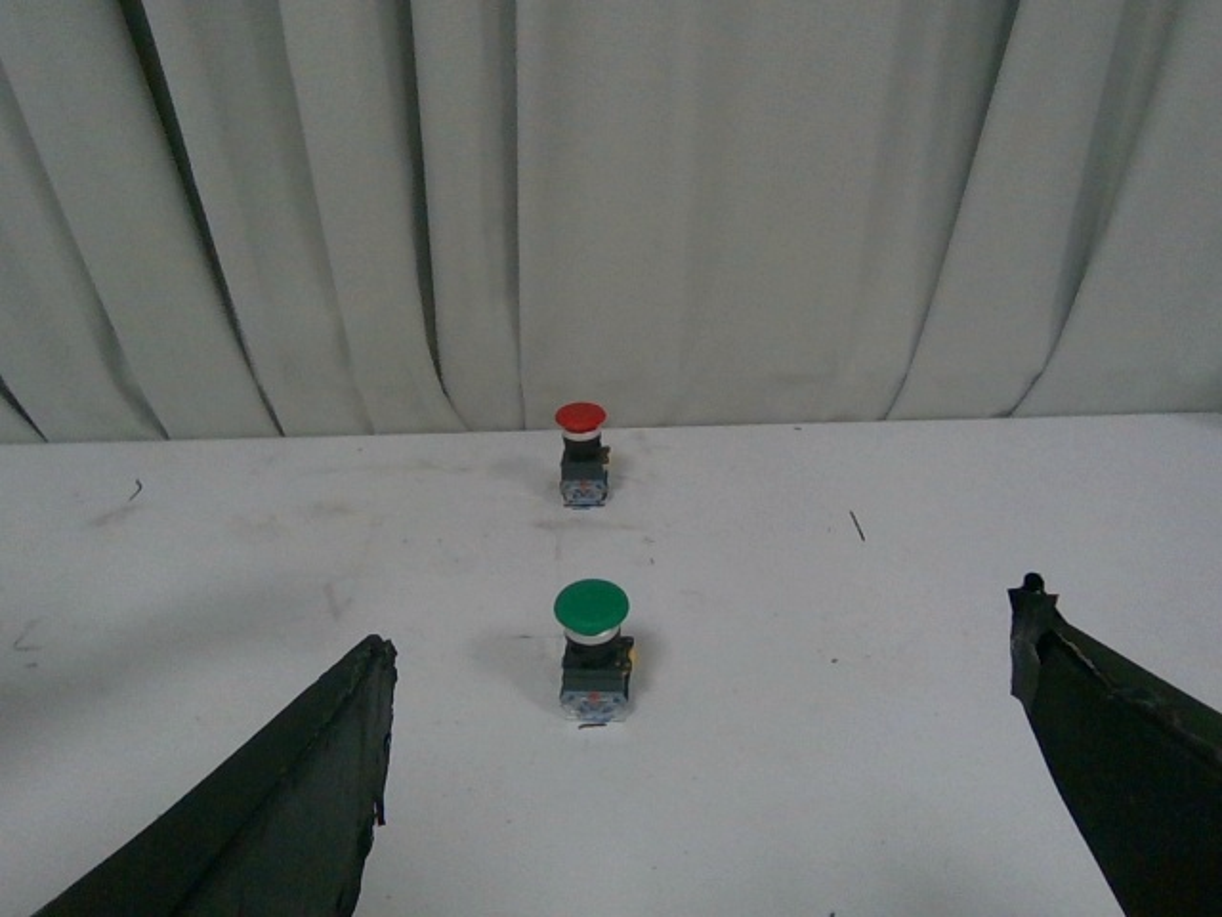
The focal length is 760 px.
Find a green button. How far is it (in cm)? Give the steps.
Pixel: (592, 606)
Edges: (554, 607), (629, 607)
Apparent size = 629 - 554 = 75 px
True size ~ 3.8 cm
Distance = focal length * true size / apparent size = 760 * 3.8 / 75 = 38.5 cm
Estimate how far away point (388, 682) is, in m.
0.10
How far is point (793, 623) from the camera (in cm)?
48.1
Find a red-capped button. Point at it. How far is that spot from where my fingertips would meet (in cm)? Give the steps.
Where the fingertips would meet: pixel (671, 638), depth ~ 10.0 cm
Red-capped button: pixel (583, 415), depth ~ 57.3 cm
Forward = object depth - fingertip depth = 57.3 - 10.0 = 47.3 cm
Right of the fingertips ~ -2.9 cm
Down from the fingertips ~ -6.2 cm
Straight-line distance = sqrt(forward**2 + right**2 + down**2) = sqrt(47.3**2 + (-2.9)**2 + (-6.2)**2) = 47.8 cm
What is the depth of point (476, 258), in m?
0.60
